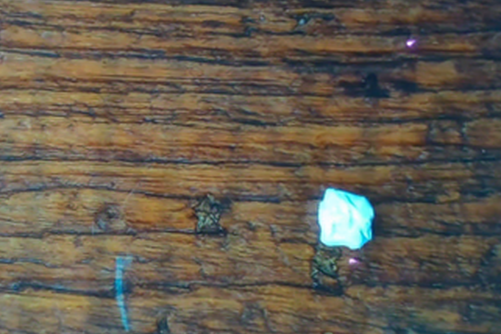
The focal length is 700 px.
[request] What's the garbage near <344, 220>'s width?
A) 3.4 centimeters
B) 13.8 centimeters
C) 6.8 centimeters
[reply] A) 3.4 centimeters
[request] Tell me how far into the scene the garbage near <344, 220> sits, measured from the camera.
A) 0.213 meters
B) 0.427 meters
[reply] B) 0.427 meters
